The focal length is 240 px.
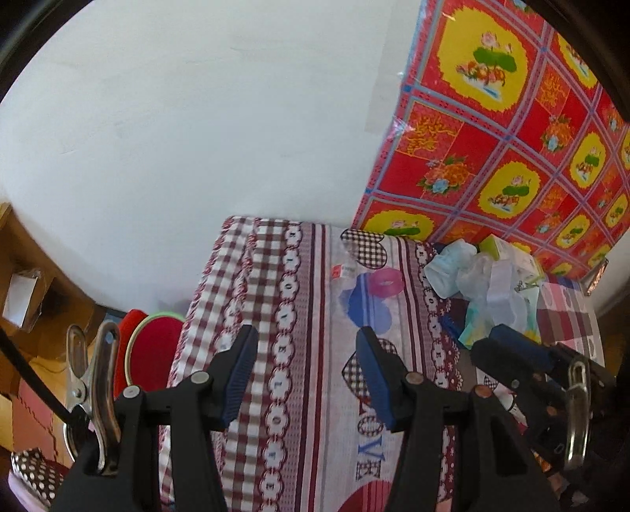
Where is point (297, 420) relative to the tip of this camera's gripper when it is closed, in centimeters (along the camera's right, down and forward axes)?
(-0.8, 11.8, 8.0)

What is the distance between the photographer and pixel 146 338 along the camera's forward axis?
51.5 cm

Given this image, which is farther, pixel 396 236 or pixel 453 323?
pixel 396 236

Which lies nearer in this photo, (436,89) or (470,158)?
(436,89)

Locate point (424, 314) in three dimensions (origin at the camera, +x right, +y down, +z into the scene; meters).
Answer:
(0.159, 0.060, 0.293)

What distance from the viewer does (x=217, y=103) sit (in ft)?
0.667

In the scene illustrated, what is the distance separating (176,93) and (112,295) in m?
0.830

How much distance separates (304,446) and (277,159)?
0.320 meters

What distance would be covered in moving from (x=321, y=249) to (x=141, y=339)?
52.0 cm

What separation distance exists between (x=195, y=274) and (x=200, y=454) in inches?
20.35

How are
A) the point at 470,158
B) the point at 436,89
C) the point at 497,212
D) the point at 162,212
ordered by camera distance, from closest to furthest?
the point at 436,89, the point at 470,158, the point at 497,212, the point at 162,212

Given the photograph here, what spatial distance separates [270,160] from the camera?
0.269 m

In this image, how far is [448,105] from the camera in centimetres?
16.9

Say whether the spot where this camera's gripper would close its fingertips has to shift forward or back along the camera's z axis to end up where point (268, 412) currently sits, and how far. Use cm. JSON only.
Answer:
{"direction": "forward", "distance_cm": 8.1}

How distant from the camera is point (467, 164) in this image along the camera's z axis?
0.748ft

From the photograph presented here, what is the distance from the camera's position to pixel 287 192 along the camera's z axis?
1.020 feet

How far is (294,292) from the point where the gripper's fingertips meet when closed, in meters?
0.158

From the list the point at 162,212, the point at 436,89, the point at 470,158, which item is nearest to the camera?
the point at 436,89

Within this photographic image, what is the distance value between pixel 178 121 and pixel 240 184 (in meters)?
0.122

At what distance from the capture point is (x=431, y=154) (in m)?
0.227

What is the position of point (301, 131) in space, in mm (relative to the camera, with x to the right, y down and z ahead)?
(-5, -151, 235)

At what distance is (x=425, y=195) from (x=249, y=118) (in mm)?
238

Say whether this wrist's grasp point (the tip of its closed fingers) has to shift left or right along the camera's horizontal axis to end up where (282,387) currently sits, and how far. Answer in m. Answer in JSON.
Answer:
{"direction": "left", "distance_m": 0.024}

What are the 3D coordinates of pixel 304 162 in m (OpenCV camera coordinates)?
(-0.002, -0.128, 0.270)

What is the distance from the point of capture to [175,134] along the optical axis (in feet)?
0.758

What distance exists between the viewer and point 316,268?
31.0cm
